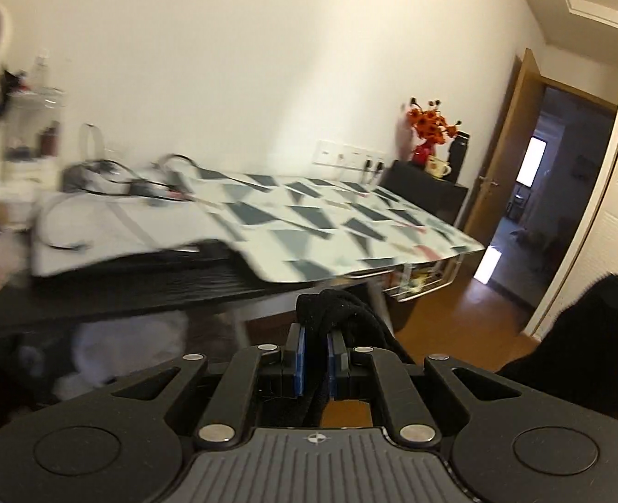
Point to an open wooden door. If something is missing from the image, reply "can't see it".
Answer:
(x=512, y=141)
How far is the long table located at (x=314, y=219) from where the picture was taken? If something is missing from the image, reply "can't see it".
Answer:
It's roughly 88.1 centimeters from the lens.
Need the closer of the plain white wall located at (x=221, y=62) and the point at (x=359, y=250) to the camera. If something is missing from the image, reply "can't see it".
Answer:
The point at (x=359, y=250) is closer to the camera.
